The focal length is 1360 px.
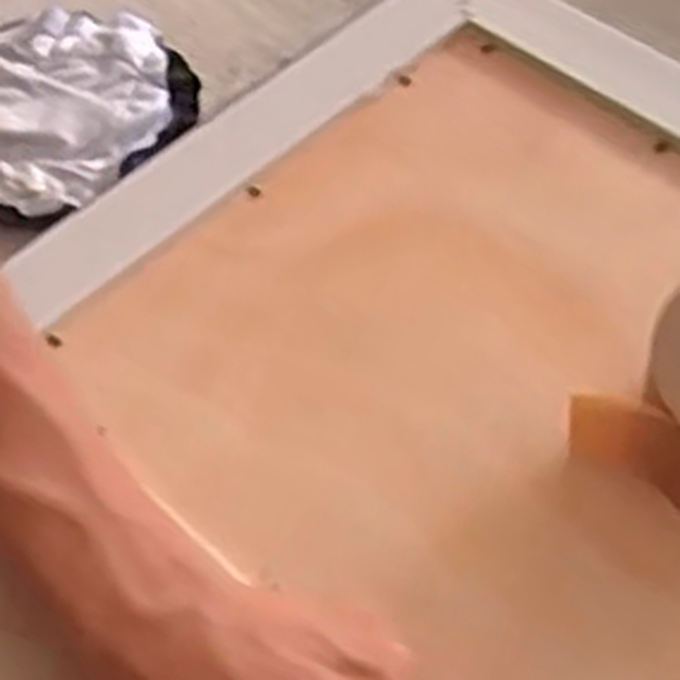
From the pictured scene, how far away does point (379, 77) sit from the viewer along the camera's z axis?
2.266ft

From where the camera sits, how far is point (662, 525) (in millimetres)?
523

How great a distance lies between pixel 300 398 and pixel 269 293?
0.190 feet

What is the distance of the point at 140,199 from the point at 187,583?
29.3 centimetres

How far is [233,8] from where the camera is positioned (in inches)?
30.14

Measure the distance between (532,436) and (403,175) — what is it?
161 millimetres

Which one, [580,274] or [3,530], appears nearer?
[3,530]

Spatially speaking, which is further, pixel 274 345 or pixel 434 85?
pixel 434 85

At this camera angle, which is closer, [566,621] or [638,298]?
[566,621]

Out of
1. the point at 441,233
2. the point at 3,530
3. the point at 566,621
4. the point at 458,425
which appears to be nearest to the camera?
the point at 3,530

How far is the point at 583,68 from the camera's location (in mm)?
669

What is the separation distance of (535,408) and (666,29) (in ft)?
0.920

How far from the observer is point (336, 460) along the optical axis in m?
0.559

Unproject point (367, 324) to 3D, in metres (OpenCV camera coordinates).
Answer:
(0.012, -0.007, 0.592)

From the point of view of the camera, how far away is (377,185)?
0.646 metres

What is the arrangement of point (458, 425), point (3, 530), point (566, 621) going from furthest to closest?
point (458, 425)
point (566, 621)
point (3, 530)

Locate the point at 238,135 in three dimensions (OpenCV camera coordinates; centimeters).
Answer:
(-5.1, -10.3, 67.9)

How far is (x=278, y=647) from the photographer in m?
0.402

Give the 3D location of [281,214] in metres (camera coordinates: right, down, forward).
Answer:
(-0.028, -0.059, 0.640)

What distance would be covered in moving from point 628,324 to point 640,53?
0.529 ft

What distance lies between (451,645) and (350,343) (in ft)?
0.474

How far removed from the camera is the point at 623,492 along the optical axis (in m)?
0.533

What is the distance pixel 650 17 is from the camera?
2.438 feet
